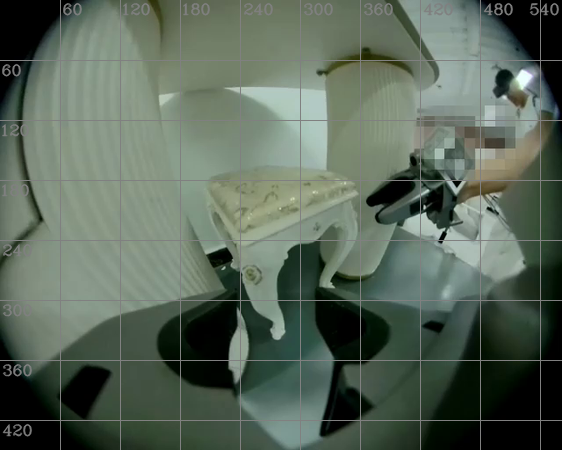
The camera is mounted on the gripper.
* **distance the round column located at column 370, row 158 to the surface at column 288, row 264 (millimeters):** 485
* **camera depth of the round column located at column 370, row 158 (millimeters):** 279
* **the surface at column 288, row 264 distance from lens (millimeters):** 561
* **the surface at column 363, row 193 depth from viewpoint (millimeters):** 326
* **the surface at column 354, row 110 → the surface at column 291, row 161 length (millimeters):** 376
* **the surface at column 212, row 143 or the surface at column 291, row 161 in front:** surface at column 212, row 143
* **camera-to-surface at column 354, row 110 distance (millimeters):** 244
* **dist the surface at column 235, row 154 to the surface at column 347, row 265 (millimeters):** 597
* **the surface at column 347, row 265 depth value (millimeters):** 452
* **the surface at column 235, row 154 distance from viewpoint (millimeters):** 459
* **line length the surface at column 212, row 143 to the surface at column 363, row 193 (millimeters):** 523
